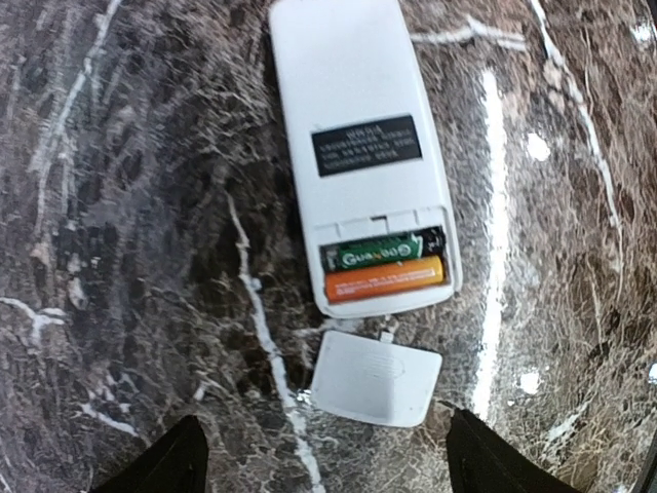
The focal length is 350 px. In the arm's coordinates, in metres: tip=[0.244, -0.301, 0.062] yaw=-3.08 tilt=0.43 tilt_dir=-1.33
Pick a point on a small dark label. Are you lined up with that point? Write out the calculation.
Small dark label: pixel (368, 144)
Spot straight below the gripper: (336, 387)
Gap right in the image ~ 0.014 m
Gap up in the image ~ 0.090 m
Image right, in the arm's axes = (cos(yaw), sin(yaw)) = (cos(-3.08), sin(-3.08)) = (-0.998, -0.062)
Image up, in the arm's axes = (-sin(yaw), cos(yaw)) = (0.062, -0.998)
Move = gap right * image right + gap up * image up = 0.014 * (-0.998, -0.062) + 0.090 * (0.062, -0.998) = (-0.008, -0.091) m
Target = tip + move = (0.244, -0.301) + (-0.008, -0.091) = (0.236, -0.392) m
Length of the move = sqrt((-0.008)**2 + (-0.091)**2) = 0.091 m
Lined up (within 0.02 m)? 0.091 >= 0.02, so no
